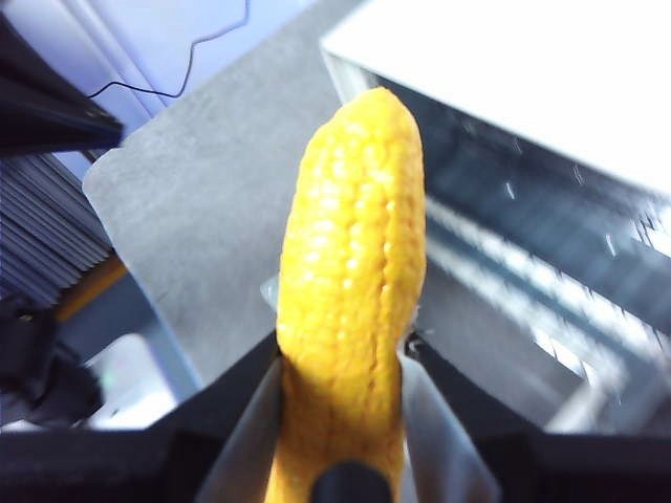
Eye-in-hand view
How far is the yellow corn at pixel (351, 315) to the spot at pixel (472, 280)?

0.362 m

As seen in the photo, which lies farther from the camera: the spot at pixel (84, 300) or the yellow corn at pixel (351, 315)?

the spot at pixel (84, 300)

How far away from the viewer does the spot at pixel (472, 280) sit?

0.447 m

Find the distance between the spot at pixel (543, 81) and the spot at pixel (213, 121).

0.566 m

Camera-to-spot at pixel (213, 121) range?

0.733 m

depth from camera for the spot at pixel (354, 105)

0.113 m

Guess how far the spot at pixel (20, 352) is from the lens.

0.390 m

